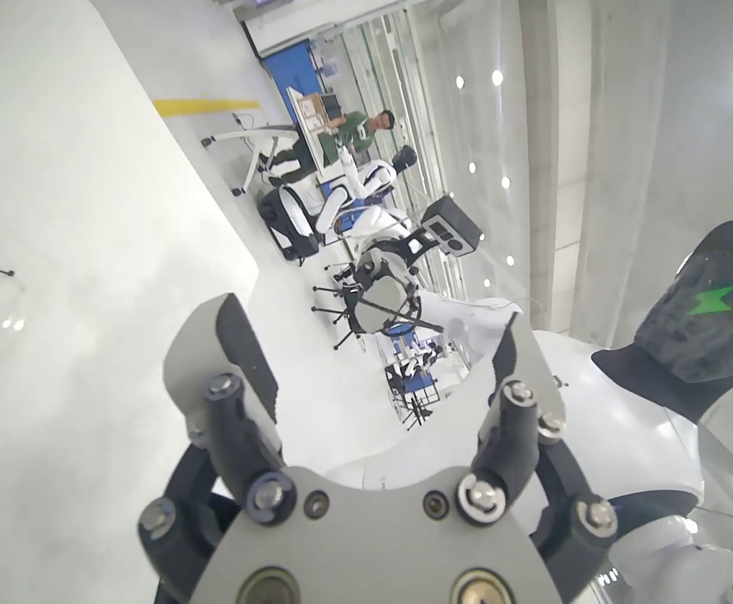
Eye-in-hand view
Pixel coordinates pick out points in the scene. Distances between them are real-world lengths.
Going straight from the spot at pixel (578,215) to the spot at pixel (629,87) covers 6 feet.
Between the spot at pixel (470,25) and the spot at pixel (437,218), the distance is 19 feet.
From the look of it, the spot at pixel (470,25) is 13 feet from the camera.
Relative to the camera, the spot at pixel (437,218) sits at a depth of 1 foot.
Along the camera's viewing axis, the spot at pixel (591,228) is 14 feet out.
distance from the spot at pixel (594,60) to the spot at pixel (423,56) is roughly 9 feet
From where the picture was taken, the spot at pixel (594,60) is about 10 feet away.
The camera sees the spot at pixel (578,215) at a depth of 14 feet.
